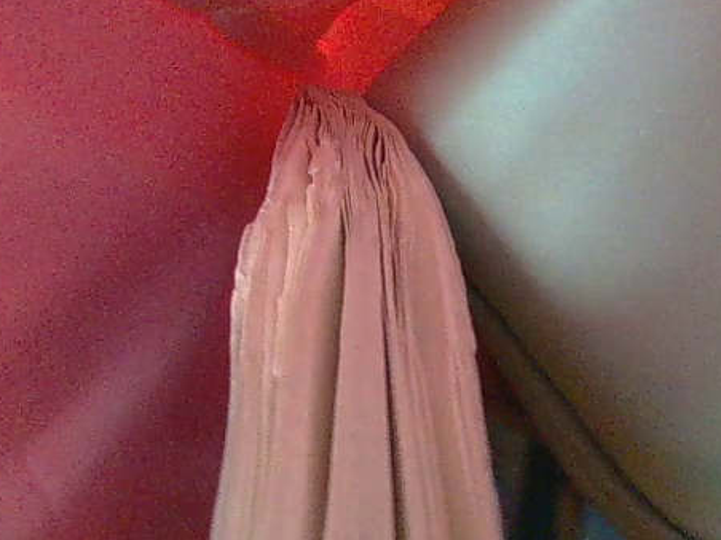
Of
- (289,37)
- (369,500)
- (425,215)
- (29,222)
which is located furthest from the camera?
(289,37)

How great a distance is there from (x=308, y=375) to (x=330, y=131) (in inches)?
1.51

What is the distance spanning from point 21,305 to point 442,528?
0.082m

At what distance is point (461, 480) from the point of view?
6.4cm

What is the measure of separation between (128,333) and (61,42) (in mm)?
53

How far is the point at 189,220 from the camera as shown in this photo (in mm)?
122

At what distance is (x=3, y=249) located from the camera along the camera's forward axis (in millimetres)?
105

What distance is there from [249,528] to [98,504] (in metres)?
0.063

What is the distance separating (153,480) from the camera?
11.6cm

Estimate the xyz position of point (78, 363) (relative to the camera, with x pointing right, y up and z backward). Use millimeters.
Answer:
(-50, -17, -110)

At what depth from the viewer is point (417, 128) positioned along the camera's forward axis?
95 mm

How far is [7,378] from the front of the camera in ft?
0.341

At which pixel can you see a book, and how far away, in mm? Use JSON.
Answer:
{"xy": [343, 410], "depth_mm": 65}

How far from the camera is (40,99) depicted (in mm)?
110

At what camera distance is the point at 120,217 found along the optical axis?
0.115 metres

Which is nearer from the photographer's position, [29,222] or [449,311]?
[449,311]

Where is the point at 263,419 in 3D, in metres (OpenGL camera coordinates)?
(-0.010, -0.016, -0.067)

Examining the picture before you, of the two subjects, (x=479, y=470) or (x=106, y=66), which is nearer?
(x=479, y=470)
